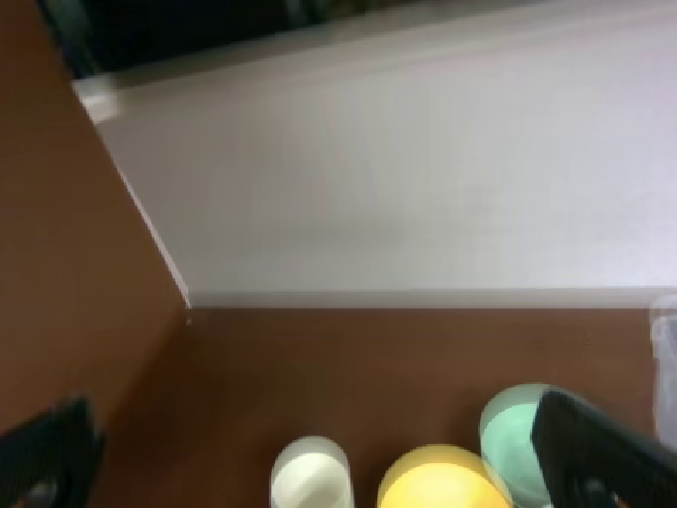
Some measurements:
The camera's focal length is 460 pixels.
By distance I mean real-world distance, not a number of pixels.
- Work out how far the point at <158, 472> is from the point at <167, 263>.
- My estimate is 35.2 centimetres.
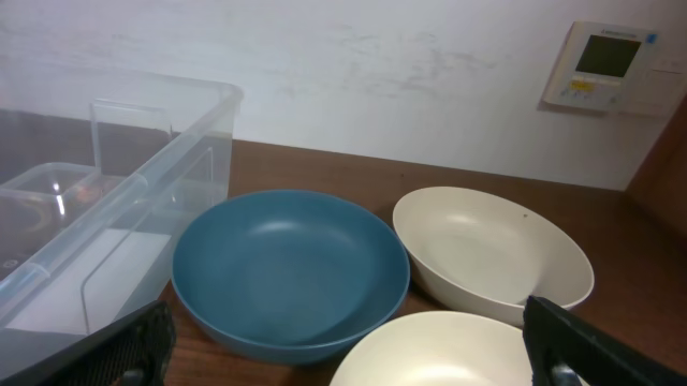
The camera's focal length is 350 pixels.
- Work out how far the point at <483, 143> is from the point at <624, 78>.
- My estimate is 24.1 centimetres.
